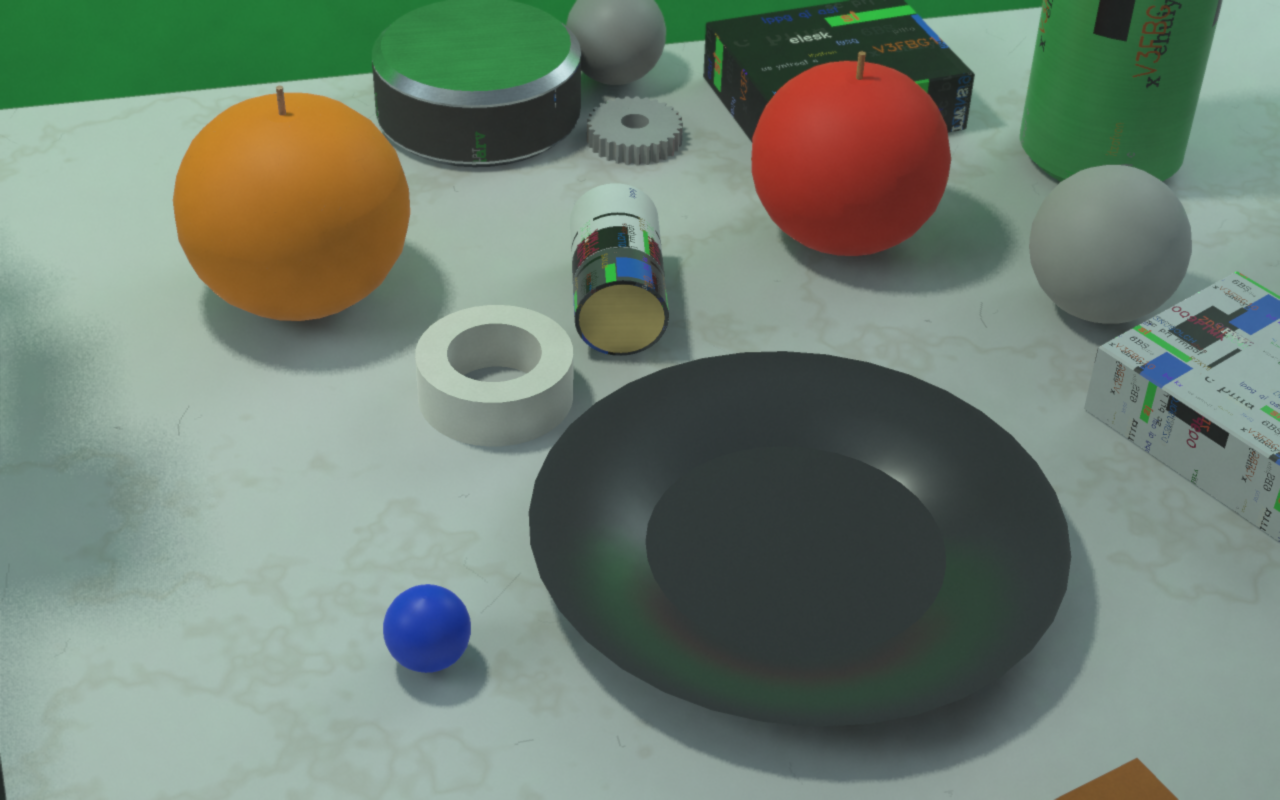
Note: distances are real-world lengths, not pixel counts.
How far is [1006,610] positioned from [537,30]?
13.38 inches

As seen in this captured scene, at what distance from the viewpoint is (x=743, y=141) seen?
2.538ft

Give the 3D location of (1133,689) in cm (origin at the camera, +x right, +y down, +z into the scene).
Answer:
(14.4, 8.5, 54.7)

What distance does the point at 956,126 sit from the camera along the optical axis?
2.562 feet

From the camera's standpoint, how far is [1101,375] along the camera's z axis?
0.63 m

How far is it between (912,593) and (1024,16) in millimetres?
388

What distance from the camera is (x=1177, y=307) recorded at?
644mm

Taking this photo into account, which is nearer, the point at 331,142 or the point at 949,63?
the point at 331,142

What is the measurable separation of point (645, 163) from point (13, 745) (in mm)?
352

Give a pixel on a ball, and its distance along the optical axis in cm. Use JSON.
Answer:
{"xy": [618, 38], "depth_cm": 77.6}

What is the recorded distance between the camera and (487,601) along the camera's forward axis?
56.8 cm

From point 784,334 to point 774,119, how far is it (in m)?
0.08

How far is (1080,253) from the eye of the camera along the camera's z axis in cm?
64.9

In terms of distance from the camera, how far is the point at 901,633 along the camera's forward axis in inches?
21.90

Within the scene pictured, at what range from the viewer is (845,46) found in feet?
2.56

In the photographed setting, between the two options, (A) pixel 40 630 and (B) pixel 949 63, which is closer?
(A) pixel 40 630

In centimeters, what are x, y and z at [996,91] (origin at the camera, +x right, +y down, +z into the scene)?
(15.4, -13.3, 81.0)

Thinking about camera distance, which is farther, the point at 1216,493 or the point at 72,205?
the point at 72,205
